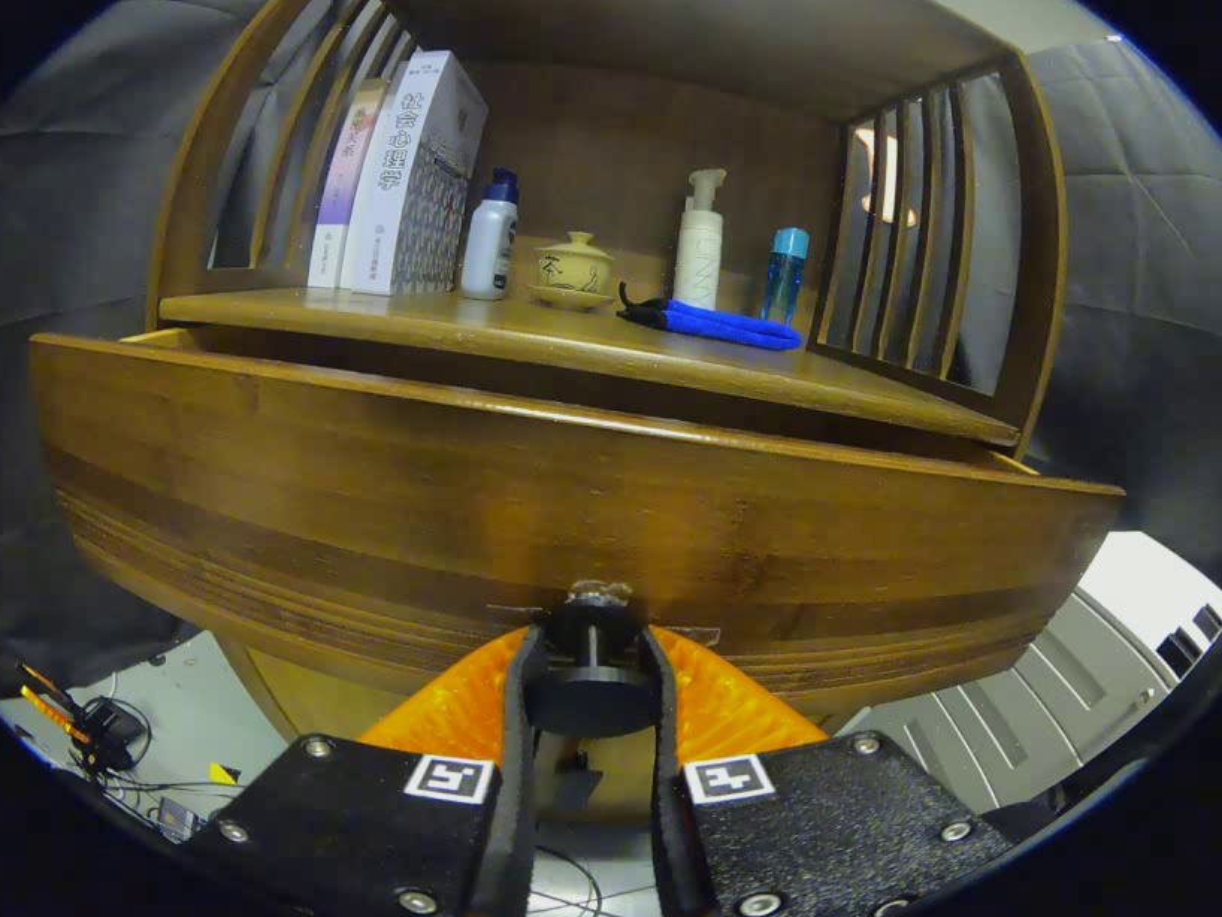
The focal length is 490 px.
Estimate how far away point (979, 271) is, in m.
0.268
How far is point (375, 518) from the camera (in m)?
0.136
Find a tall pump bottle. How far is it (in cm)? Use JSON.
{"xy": [701, 244], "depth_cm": 43.1}
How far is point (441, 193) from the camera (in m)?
0.368
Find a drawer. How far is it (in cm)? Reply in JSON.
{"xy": [547, 505], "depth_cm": 13.4}
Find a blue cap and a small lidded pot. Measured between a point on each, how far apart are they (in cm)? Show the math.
Blue cap: pixel (502, 187), depth: about 36.8 cm
Small lidded pot: pixel (574, 269), depth: about 40.3 cm
Gap across the image: about 10.2 cm
Depth gap = 40.3 - 36.8 = 3.5 cm
Total distance = sqrt(gap across the image^2 + depth gap^2) = sqrt(10.2^2 + 3.5^2) = 10.8 cm
